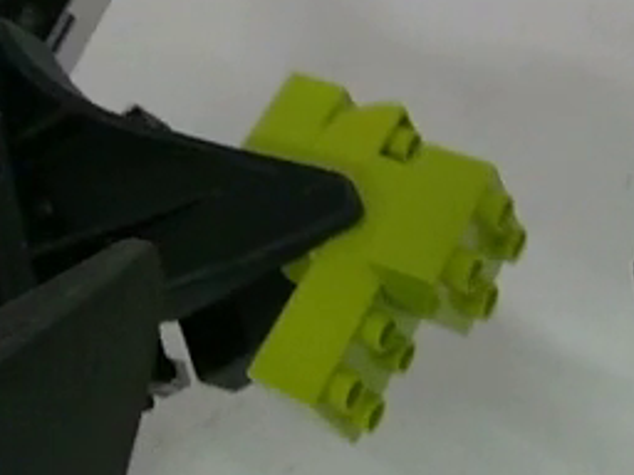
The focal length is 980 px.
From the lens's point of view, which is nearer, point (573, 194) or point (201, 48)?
point (573, 194)

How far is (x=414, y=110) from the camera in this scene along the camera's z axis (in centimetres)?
43.2

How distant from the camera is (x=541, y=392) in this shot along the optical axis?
1.142ft

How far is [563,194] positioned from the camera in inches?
14.39

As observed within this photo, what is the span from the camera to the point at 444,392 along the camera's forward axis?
0.377 meters

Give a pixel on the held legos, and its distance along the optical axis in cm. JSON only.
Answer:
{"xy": [382, 241], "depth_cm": 22.7}

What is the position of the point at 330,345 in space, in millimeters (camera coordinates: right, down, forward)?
(4, 24, 227)

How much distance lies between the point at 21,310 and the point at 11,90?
0.557 feet

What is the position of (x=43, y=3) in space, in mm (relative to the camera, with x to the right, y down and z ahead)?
(-91, -78, 331)

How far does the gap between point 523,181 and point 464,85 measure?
0.060 metres

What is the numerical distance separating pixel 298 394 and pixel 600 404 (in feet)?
0.480

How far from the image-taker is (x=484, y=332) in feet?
1.219

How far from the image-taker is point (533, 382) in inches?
13.83

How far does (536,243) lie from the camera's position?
367mm

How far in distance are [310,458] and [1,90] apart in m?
0.207

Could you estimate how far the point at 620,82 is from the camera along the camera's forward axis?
0.362 meters

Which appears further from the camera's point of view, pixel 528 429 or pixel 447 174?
pixel 528 429

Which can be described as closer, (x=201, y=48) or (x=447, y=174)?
(x=447, y=174)
